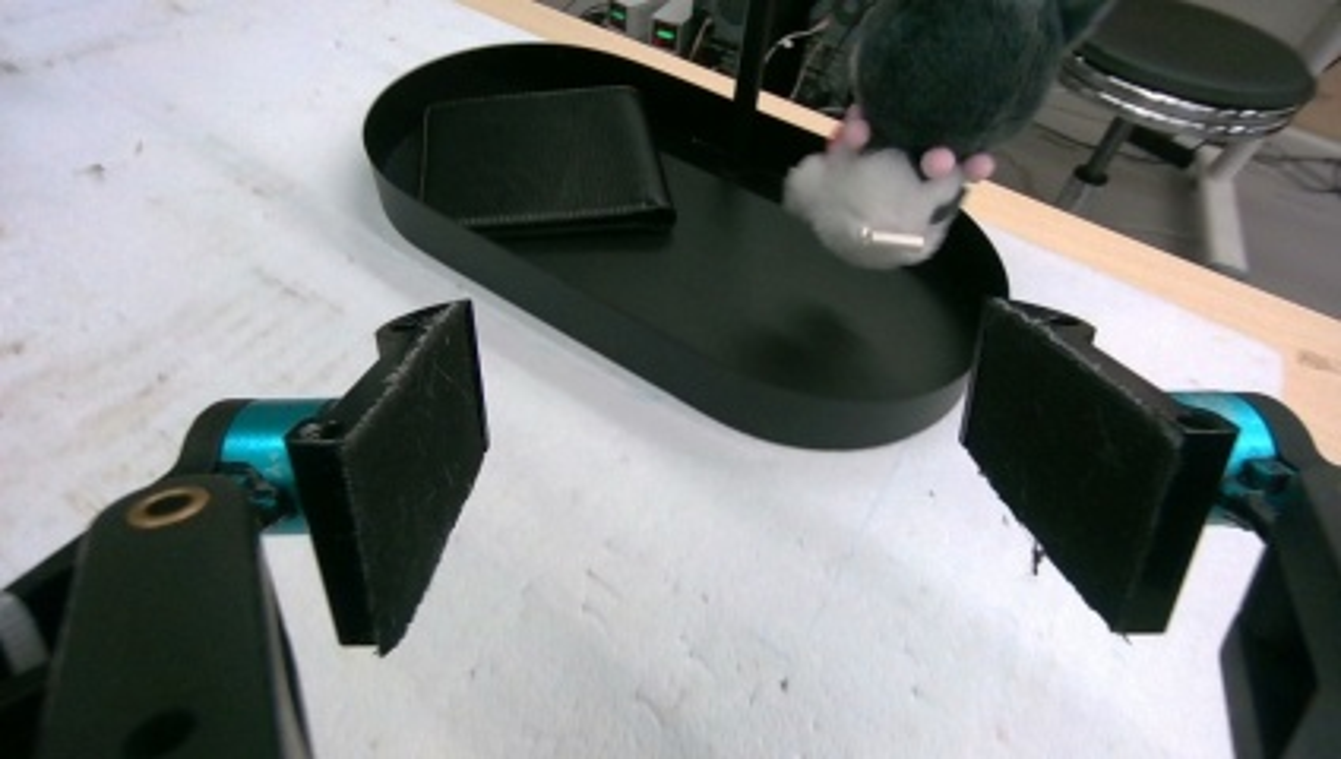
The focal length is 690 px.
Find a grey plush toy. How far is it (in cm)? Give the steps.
Position in the image: (956, 58)
Edges: (856, 48), (997, 144)
Span in pixels = sqrt((997 - 856)^2 + (144 - 48)^2) = 171 px
Actual span: about 5.6 cm
Distance = focal length * actual span / span in pixels = 690 * 5.6 / 171 = 22.6 cm
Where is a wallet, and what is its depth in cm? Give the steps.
Position in the image: (542, 159)
Edges: (420, 168), (660, 156)
Span in pixels = sqrt((660 - 420)^2 + (168 - 156)^2) = 240 px
Actual span: about 11.1 cm
Distance = focal length * actual span / span in pixels = 690 * 11.1 / 240 = 31.9 cm
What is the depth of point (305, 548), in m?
0.206
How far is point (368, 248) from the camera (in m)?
0.295
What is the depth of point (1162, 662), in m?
0.203
